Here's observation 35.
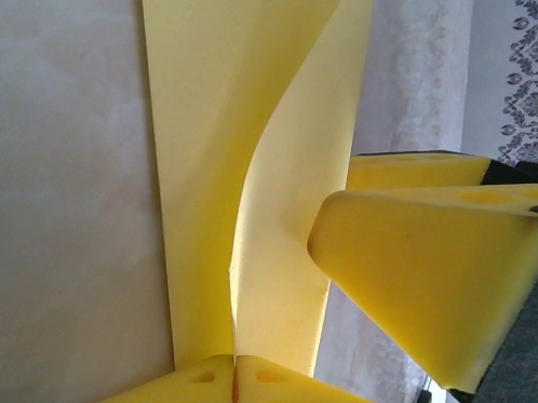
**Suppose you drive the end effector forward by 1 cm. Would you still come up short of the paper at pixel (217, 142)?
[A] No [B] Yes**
B

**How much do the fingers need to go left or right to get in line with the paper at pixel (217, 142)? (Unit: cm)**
left by 0.4 cm

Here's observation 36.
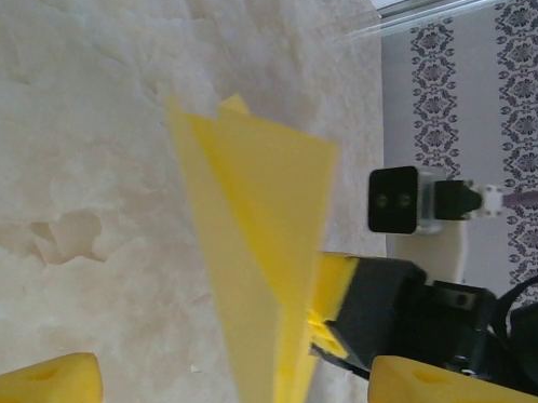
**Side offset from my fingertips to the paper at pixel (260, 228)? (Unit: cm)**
right by 1.0 cm

